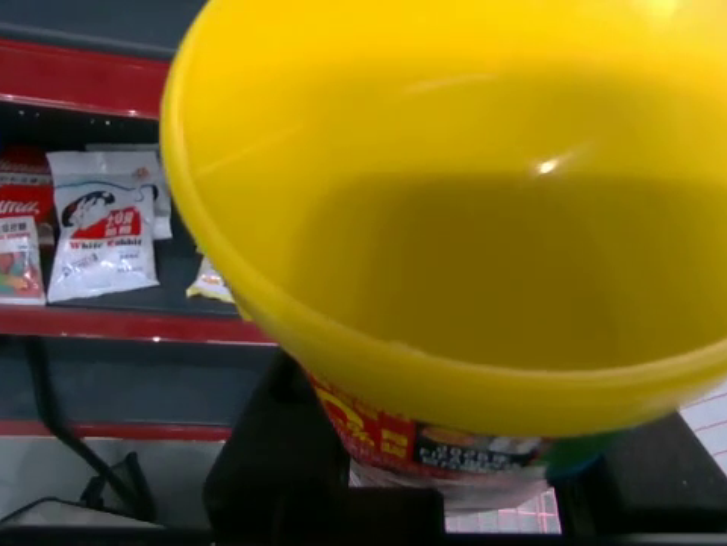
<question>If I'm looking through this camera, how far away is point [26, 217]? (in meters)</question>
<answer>0.67 meters or so.</answer>
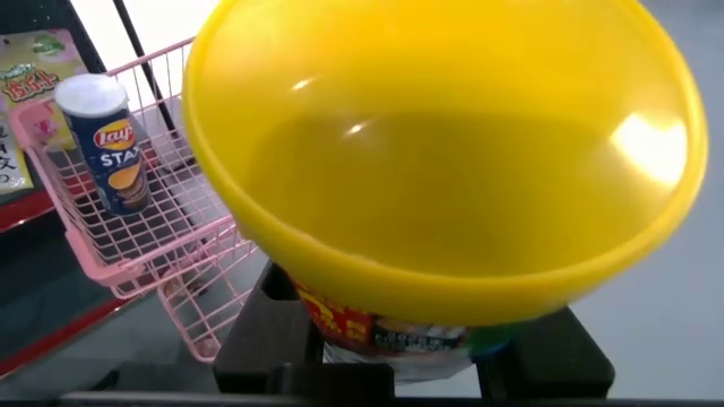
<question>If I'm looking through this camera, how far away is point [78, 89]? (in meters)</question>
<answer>0.40 meters or so.</answer>
